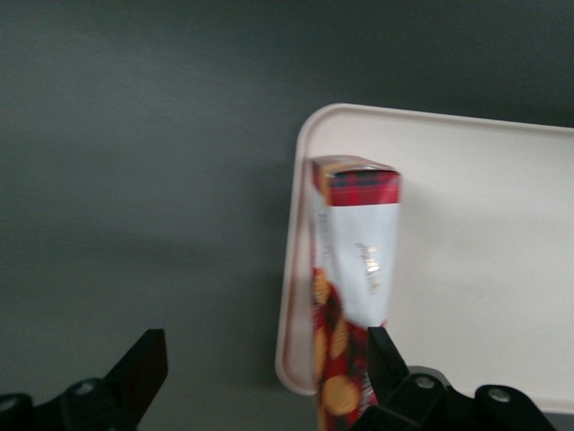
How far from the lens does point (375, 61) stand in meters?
0.273

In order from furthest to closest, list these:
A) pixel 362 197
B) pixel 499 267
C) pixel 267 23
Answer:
pixel 499 267, pixel 267 23, pixel 362 197

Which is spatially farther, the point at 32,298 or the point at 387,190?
the point at 32,298

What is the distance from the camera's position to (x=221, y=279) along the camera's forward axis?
313 mm

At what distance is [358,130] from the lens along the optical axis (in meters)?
0.283

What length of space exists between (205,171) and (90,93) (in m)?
0.108

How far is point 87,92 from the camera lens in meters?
0.274

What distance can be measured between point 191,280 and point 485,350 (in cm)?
28.5

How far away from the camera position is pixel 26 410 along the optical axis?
0.318 feet

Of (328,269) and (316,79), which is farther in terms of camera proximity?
(316,79)

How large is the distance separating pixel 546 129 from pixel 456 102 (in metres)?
0.079

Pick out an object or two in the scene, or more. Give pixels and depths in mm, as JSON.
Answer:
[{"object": "box", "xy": [354, 270], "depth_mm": 188}]

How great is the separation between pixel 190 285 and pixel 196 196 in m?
0.082

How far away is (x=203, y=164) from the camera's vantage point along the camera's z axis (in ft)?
0.947

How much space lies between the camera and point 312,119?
273mm

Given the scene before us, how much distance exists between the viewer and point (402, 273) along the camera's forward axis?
1.024ft

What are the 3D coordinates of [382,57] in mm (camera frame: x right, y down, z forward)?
(73, -128, 272)

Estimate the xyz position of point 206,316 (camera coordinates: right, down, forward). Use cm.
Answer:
(-7.6, 8.9, 32.1)
